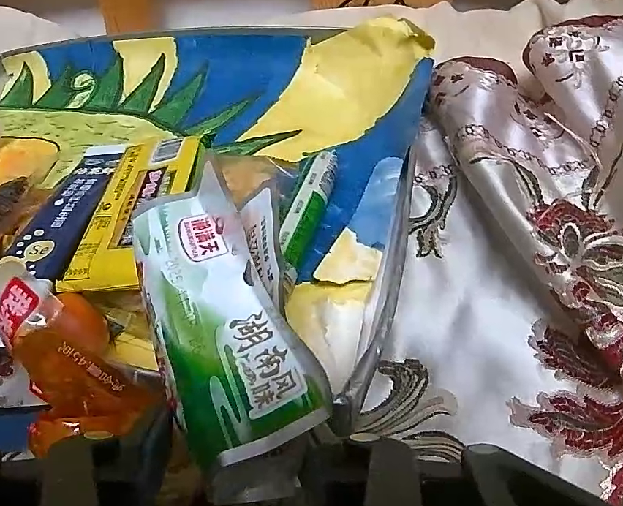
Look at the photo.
1. How far would I have to move to get from the point at (553, 421) to the point at (224, 259) in a straight line?
A. 18.6 cm
B. 12.7 cm
B
2. Compute the depth of the point at (597, 82) in camera coordinates.
A. 24.4 cm
B. 14.4 cm
A
3. How far into the scene is the point at (317, 412), counting from the camera?
A. 8.4 cm
B. 11.9 cm
B
4. What's the distance to the point at (439, 44) from the camera position?
A. 61.3 cm
B. 34.4 cm
C. 109.0 cm
B
5. Is the point at (224, 259) less than 6.2 cm out from the lens?
A. No
B. Yes
A
6. What's the distance from my viewpoint to the point at (374, 450)?
A. 2.1 cm
B. 9.3 cm
C. 4.4 cm
D. 1.0 cm
B
7. How far is the point at (553, 421) from me, looking through this camera?
A. 32.0 cm
B. 17.4 cm
B
8. How far does the point at (3, 235) lie from the point of view of this shot?
A. 16.8 cm
B. 28.2 cm
C. 47.4 cm
B
